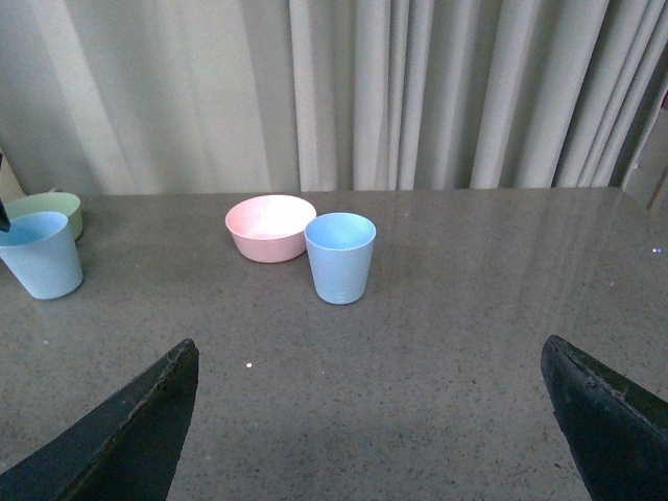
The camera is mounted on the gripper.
Input: Identify the one closer to the camera: pixel 225,448 or pixel 525,37.
Output: pixel 225,448
Input: Measure the straight-line distance from pixel 378,185 to pixel 525,37. I need it in metres. Leave out the unit.
Output: 0.299
Input: Compute the depth of pixel 370,33 in camera coordinates. I need it in metres. Leave out the unit.
Output: 0.563
Input: Find the distance between pixel 378,185 and the camera. I need it in metres. Leave out the unit.
Output: 0.710
